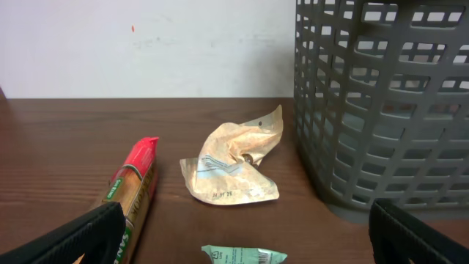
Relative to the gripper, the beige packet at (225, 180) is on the left.
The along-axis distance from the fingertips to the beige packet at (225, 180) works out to one hundred seventy-three millimetres.
